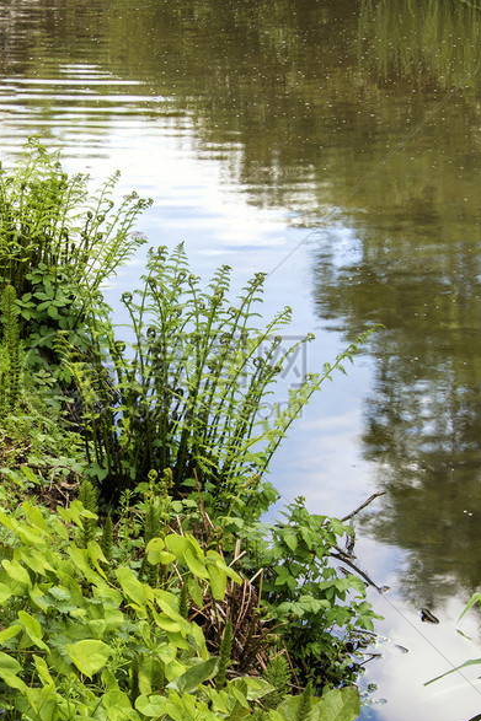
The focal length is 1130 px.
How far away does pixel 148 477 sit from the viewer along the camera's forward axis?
11.6 ft

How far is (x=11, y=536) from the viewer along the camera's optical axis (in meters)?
2.33

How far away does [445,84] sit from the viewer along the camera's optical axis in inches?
354

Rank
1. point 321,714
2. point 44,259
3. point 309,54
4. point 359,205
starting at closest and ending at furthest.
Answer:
1. point 321,714
2. point 44,259
3. point 359,205
4. point 309,54

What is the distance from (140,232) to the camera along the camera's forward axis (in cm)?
584

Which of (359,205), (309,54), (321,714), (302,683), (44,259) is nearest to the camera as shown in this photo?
(321,714)

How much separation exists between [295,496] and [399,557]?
0.50 meters

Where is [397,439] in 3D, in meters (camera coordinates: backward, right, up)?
(-4.23, 0.58, -0.29)

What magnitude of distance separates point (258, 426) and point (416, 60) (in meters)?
6.17

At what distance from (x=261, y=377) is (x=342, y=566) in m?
0.67

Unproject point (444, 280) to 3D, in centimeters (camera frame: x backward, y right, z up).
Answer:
(-555, 99, 39)

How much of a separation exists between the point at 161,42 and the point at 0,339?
21.6 feet

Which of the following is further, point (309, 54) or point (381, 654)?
point (309, 54)

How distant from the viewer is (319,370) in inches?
185

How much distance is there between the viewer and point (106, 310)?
14.3 feet

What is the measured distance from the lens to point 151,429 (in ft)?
12.1

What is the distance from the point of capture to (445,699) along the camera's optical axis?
3.09 meters

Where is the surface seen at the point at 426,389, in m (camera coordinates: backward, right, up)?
(-4.57, 0.74, -0.12)

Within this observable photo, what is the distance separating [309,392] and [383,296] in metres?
1.77

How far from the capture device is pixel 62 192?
470 cm

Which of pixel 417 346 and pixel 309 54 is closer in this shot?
pixel 417 346

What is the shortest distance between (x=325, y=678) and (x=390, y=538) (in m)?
0.65

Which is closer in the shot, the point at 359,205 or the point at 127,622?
the point at 127,622
